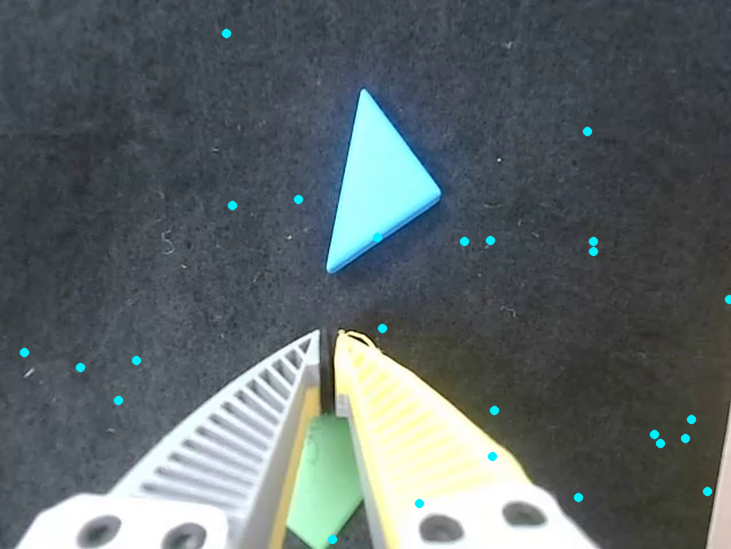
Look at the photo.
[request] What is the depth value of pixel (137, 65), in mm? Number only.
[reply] 143
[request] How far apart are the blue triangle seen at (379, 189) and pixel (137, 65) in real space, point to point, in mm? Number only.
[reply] 77
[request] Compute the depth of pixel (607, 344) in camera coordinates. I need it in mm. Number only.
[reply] 127
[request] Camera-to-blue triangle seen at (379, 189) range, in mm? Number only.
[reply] 126
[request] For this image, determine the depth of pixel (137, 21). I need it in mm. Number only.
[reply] 144
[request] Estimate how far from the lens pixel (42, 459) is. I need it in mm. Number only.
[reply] 137
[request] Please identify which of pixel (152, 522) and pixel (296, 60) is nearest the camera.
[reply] pixel (152, 522)
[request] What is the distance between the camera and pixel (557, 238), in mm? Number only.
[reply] 130
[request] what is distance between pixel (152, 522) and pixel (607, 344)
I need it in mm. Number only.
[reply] 107
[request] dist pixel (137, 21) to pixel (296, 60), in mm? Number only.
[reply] 46
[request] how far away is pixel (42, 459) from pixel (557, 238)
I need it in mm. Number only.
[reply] 145
